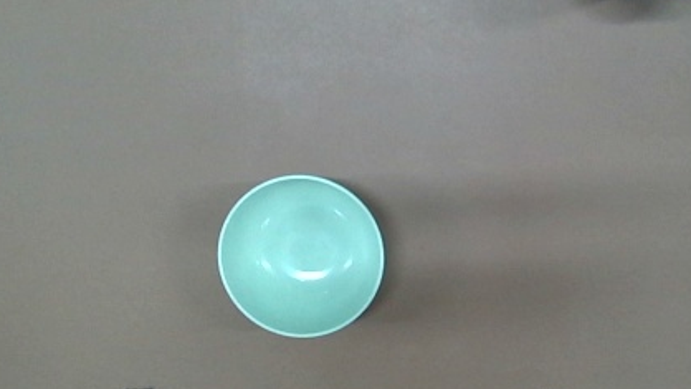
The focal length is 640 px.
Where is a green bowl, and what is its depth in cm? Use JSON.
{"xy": [301, 250], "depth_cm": 56.9}
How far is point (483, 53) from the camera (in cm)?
54.6
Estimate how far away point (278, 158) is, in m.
0.564
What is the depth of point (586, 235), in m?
0.566
